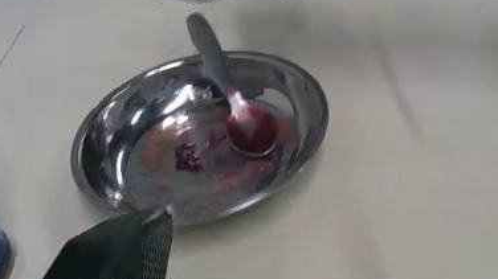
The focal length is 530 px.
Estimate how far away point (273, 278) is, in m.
0.238
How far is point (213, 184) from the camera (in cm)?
27.9
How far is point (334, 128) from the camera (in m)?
0.305
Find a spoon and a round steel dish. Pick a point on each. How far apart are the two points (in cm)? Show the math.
Spoon: at (250, 126), depth ≈ 30.0 cm
Round steel dish: at (150, 148), depth ≈ 30.3 cm
Gap in the image plane ≈ 6.0 cm
Depth gap = 30.3 - 30.0 = 0.3 cm
Distance = √(gap in the image plane² + depth gap²) = √(6.0² + 0.3²) = 6.0 cm
